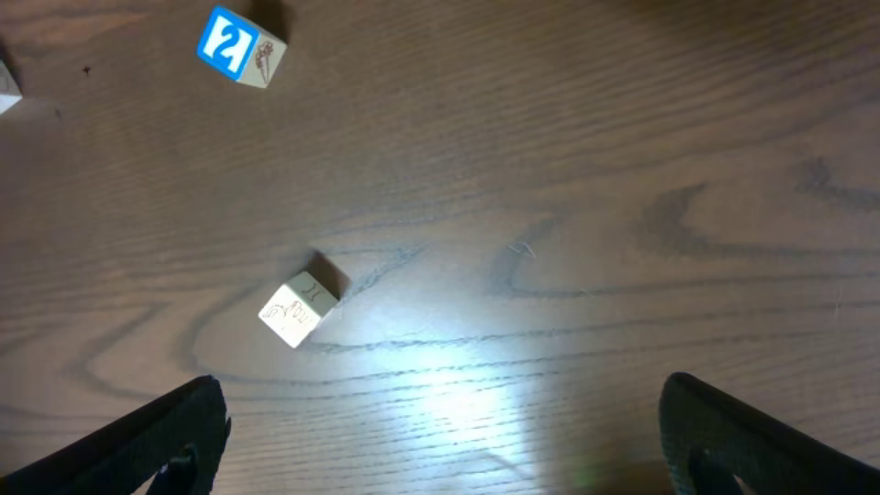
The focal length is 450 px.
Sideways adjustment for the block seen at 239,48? Left by 11 cm.
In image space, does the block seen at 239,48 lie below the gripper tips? No.
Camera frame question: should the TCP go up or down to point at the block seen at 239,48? Up.
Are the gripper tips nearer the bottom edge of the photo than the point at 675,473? No.
